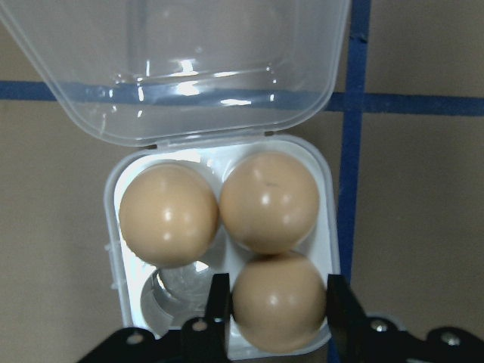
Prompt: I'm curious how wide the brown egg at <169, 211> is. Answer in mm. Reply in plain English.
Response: The estimated width of the brown egg at <169, 211> is 39 mm.

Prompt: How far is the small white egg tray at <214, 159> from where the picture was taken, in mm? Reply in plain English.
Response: Relative to the camera, the small white egg tray at <214, 159> sits at a depth of 156 mm.

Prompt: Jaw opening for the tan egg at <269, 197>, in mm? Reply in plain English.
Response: The width of the tan egg at <269, 197> is 41 mm.

